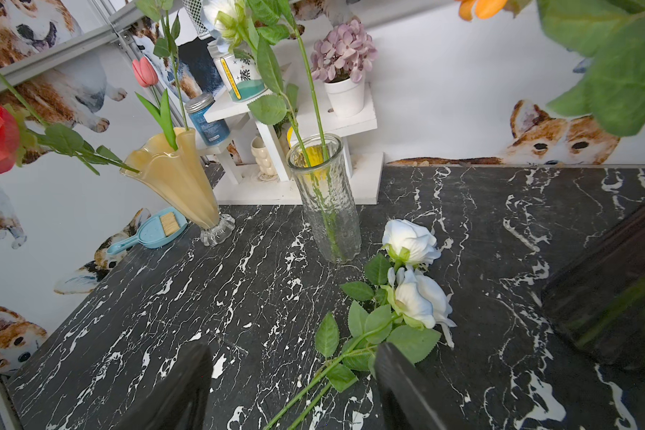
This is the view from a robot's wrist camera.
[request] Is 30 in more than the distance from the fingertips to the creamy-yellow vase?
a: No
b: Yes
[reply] b
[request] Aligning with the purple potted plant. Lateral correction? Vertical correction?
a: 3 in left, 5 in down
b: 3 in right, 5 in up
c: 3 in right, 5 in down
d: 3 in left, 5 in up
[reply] b
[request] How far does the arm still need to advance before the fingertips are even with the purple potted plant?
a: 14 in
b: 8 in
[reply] a
